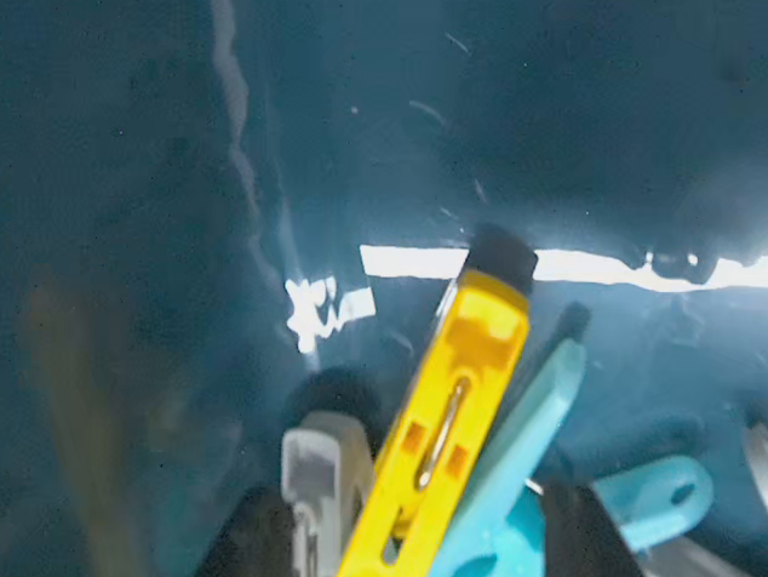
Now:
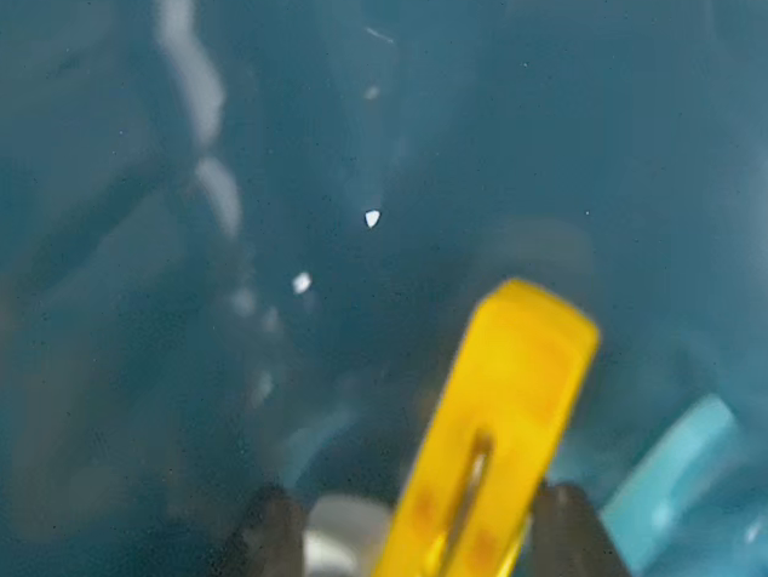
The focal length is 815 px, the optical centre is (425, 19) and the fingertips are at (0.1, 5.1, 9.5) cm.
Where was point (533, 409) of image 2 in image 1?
[495, 361]
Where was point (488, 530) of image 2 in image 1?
[461, 445]
